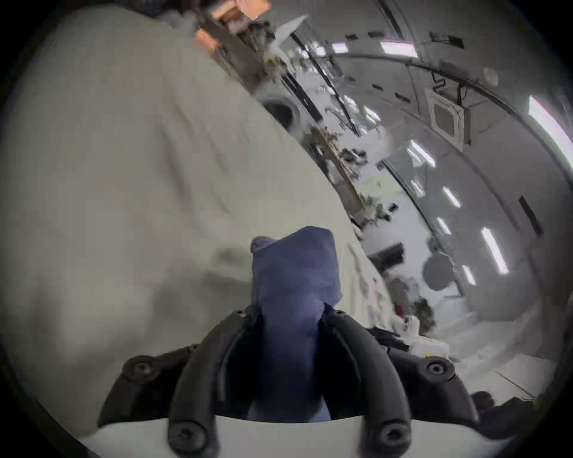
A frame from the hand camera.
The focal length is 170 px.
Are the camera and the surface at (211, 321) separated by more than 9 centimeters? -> Yes
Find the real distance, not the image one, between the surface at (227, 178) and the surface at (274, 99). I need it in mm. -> 1349 millimeters
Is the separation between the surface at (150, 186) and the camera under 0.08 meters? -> No
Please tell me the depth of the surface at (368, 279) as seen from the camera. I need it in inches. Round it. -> 28 inches
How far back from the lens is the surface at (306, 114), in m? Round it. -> 1.29 meters
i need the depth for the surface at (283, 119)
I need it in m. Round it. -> 1.34 meters
